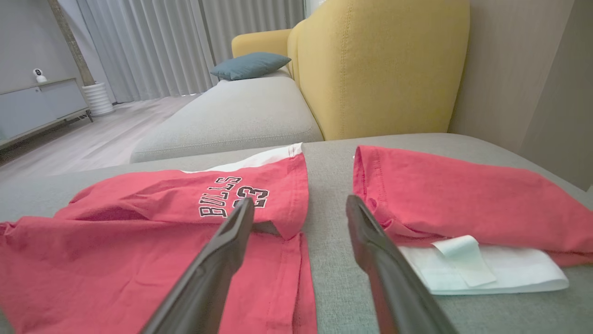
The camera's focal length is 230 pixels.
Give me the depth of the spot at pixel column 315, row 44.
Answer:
706 mm.
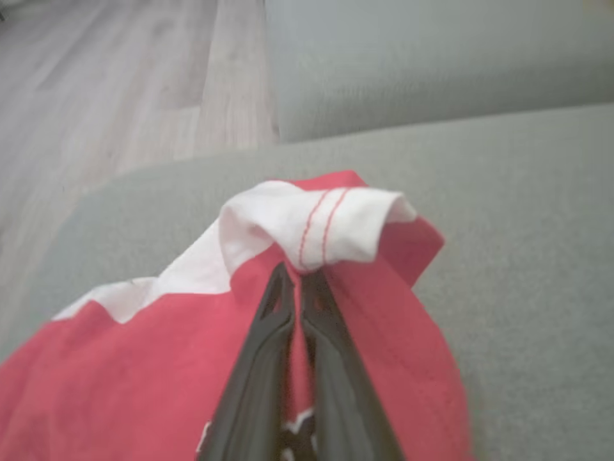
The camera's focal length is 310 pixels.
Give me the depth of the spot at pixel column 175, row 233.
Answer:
227 mm.
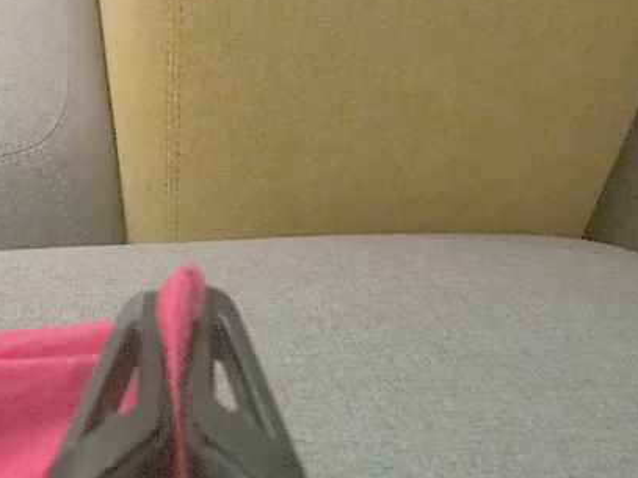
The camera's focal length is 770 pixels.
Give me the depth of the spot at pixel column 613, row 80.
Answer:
472 mm.
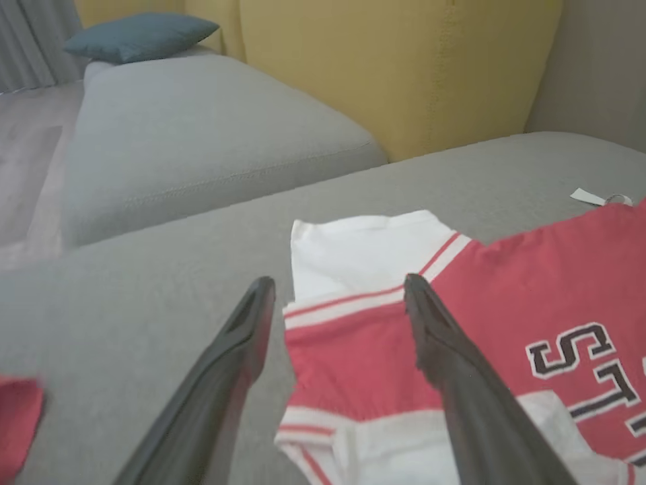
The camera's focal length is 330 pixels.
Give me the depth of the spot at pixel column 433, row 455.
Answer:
143 mm.
